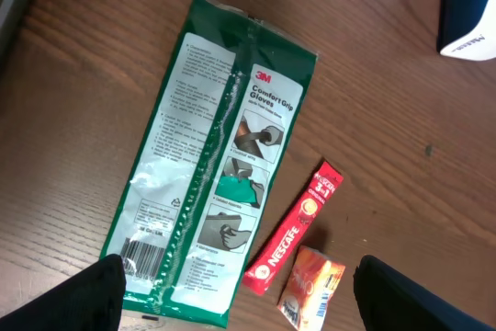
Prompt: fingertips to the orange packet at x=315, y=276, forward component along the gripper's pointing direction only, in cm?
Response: 13.8

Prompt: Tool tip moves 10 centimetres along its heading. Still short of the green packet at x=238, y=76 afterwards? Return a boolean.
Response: true

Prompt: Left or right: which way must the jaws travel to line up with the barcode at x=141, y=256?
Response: left

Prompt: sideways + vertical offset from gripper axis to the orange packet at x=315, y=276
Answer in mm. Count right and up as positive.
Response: [+75, -147]

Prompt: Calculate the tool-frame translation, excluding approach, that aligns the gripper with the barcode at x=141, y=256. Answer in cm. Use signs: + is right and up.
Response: [-8.6, -11.9]

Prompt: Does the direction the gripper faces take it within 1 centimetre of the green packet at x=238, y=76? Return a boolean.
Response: false

